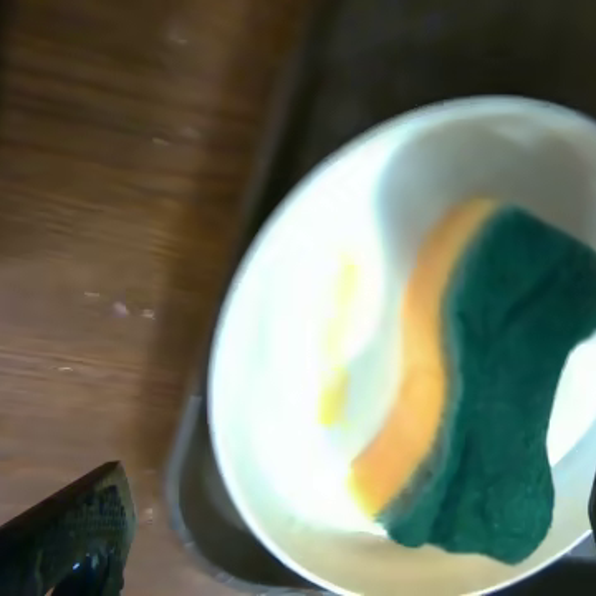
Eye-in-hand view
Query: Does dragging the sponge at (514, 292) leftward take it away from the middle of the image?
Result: no
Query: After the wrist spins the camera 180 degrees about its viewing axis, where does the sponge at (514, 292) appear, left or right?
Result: left
